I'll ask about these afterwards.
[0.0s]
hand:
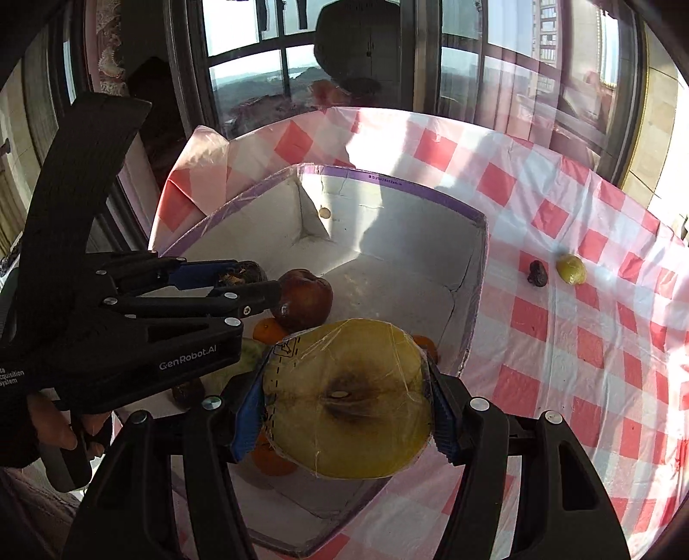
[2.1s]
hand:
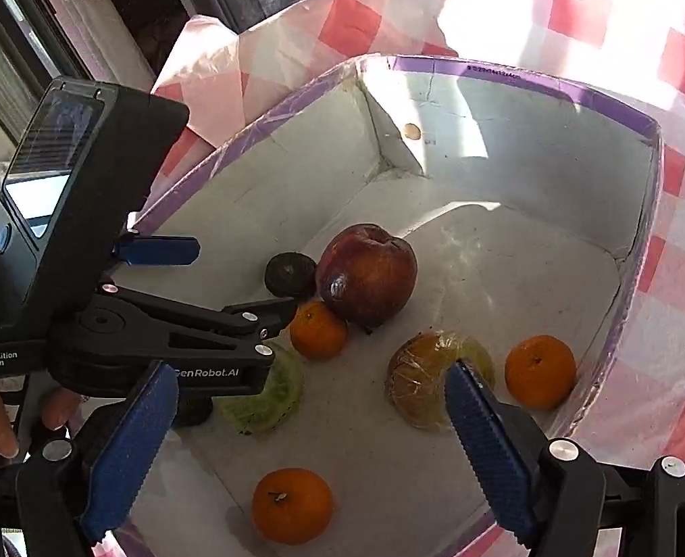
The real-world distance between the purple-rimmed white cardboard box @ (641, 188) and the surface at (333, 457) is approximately 245 mm.
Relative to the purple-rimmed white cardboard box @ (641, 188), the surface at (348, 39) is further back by 135 mm.
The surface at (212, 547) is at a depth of 207 mm.
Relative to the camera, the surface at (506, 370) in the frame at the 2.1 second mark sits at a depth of 220 mm.
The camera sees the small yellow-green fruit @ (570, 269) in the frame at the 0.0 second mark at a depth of 307 mm.
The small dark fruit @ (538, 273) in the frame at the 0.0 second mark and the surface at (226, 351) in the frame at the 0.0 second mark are 374 mm apart.
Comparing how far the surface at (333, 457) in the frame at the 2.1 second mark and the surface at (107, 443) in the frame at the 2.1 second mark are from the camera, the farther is the surface at (333, 457) in the frame at the 2.1 second mark.
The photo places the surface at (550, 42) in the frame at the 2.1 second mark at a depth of 311 mm.
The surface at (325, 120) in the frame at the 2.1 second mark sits 313 mm from the camera.
